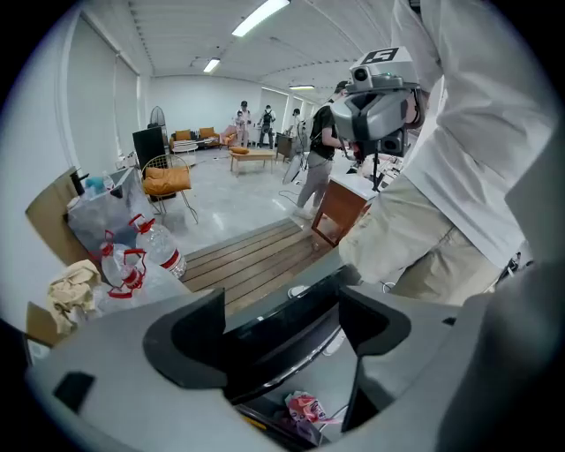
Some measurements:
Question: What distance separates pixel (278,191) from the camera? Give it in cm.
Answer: 238

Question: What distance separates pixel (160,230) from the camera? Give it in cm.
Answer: 67

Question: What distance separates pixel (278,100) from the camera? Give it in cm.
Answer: 471

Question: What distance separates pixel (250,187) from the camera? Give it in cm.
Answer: 233

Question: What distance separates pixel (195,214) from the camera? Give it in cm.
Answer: 158

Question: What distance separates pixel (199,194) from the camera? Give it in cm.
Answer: 194

